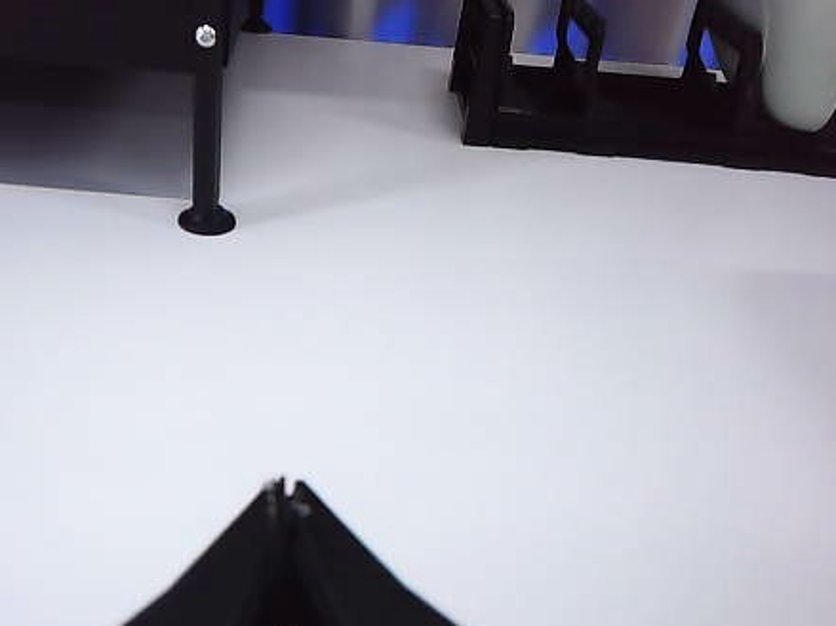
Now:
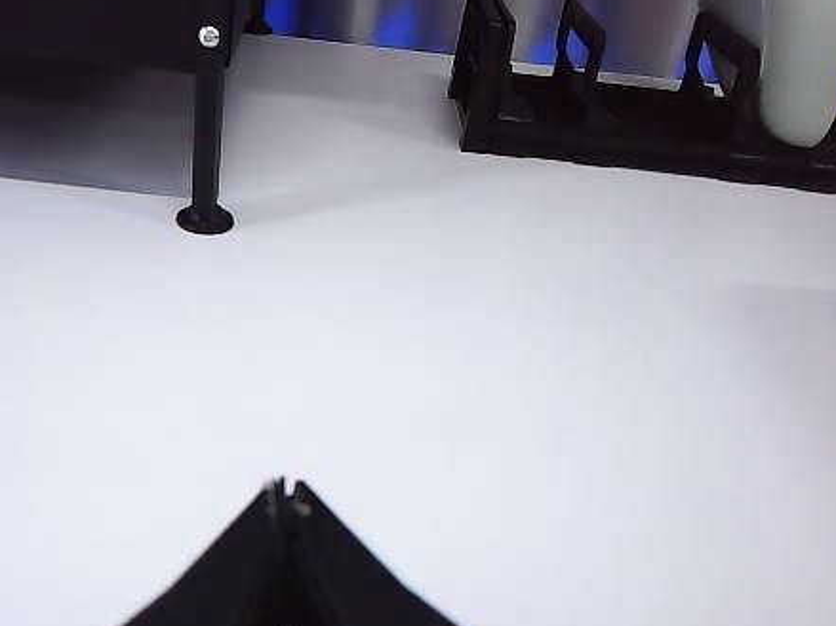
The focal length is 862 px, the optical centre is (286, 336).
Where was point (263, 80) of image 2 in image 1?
[262, 79]
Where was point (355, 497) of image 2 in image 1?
[361, 496]
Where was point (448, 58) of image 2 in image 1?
[448, 51]
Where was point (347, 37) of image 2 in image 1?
[346, 33]
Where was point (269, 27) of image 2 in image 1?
[268, 26]
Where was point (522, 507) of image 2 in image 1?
[531, 501]
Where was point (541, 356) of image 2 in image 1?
[547, 349]
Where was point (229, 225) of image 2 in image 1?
[231, 225]
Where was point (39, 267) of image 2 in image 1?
[40, 272]
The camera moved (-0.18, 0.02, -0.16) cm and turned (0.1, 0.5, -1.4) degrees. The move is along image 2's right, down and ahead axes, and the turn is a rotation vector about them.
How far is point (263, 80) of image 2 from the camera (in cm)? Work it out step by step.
In image 1: (262, 79)
Lens distortion: small
Without the rotation = (262, 79) rotated by (-0.1, -0.5, 1.4) degrees = (261, 80)
Shift in x = 261 − 263 = -2 px, too small to triangulate
Depth ≈ 62.7 cm
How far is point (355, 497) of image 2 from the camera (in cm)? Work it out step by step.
In image 1: (361, 496)
Lens distortion: small
Without the rotation = (361, 496) rotated by (-0.1, -0.5, 1.4) degrees = (350, 499)
Shift in x = 350 − 355 = -5 px, too small to triangulate
Depth ≈ 28.7 cm
